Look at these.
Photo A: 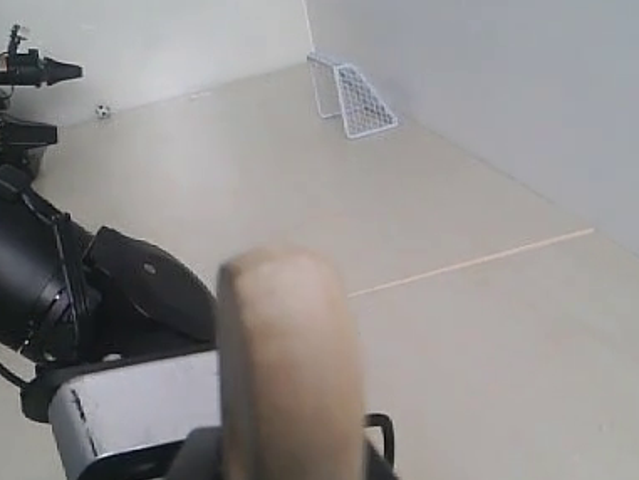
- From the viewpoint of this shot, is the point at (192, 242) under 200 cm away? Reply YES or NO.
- YES.
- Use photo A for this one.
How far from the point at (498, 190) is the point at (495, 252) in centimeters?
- Approximately 17.2 cm.
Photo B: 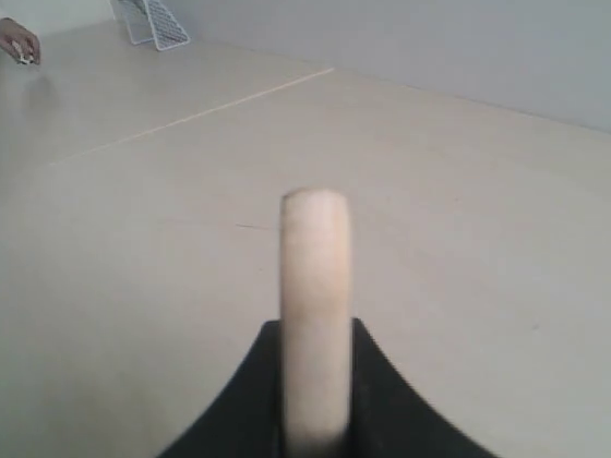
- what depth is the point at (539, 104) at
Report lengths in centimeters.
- Approximately 61.1 cm.
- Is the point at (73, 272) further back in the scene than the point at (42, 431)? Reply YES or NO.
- YES.
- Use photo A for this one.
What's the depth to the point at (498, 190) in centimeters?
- Approximately 103.1 cm.
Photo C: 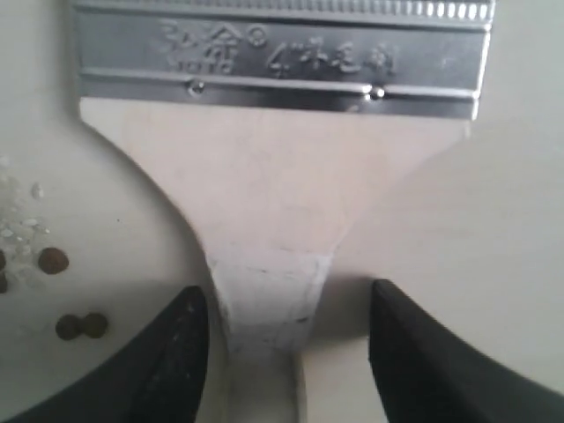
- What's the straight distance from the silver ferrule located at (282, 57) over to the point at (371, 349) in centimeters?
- Approximately 7.8 cm.
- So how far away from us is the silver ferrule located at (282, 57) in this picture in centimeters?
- Approximately 9.8 cm.
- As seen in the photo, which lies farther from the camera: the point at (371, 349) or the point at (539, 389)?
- The point at (371, 349).
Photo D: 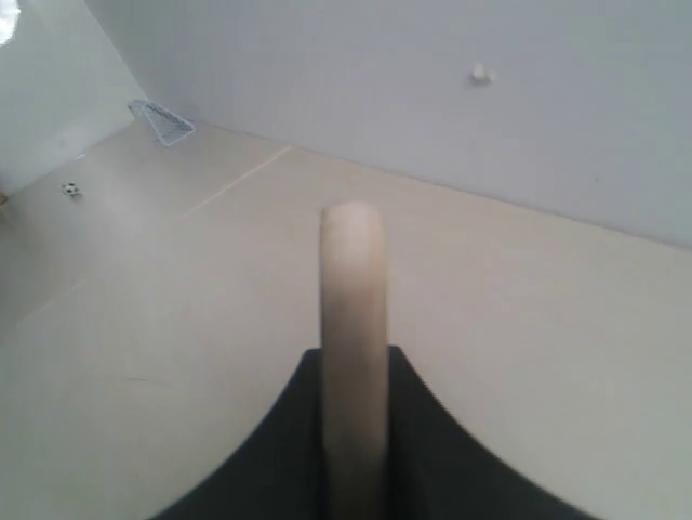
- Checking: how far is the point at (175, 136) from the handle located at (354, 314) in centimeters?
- Approximately 144.9 cm.
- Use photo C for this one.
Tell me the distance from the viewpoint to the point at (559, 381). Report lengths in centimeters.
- Approximately 13.0 cm.
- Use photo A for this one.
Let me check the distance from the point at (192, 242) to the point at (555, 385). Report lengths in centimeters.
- Approximately 57.6 cm.
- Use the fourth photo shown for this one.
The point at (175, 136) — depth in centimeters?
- Approximately 142.8 cm.
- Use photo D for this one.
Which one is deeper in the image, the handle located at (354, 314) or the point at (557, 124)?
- The point at (557, 124).
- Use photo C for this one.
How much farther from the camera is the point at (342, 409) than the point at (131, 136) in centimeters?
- Approximately 3.2 cm.
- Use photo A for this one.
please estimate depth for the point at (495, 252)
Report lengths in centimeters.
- Approximately 87.9 cm.
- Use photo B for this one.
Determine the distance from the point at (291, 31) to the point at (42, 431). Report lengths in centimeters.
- Approximately 83.6 cm.
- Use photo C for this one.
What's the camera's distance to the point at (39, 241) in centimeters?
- Approximately 12.7 cm.
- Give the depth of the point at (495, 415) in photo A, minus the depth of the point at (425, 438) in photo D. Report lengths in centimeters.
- 54.4 cm.
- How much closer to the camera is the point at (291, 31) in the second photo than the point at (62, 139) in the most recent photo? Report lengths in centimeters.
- 101.7 cm.
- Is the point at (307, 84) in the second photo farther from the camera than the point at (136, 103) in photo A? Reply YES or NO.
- NO.
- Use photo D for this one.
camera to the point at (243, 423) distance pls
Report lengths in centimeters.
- Approximately 39.8 cm.
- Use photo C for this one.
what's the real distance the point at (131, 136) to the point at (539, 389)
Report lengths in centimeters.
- Approximately 9.6 cm.
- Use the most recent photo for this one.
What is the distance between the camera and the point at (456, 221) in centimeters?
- Approximately 49.4 cm.
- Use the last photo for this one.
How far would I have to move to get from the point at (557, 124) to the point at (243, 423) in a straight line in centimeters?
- Approximately 31.5 cm.
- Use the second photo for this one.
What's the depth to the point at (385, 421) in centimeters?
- Approximately 7.8 cm.
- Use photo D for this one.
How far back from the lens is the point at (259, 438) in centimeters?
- Approximately 8.2 cm.
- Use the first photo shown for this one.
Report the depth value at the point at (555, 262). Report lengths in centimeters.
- Approximately 82.8 cm.
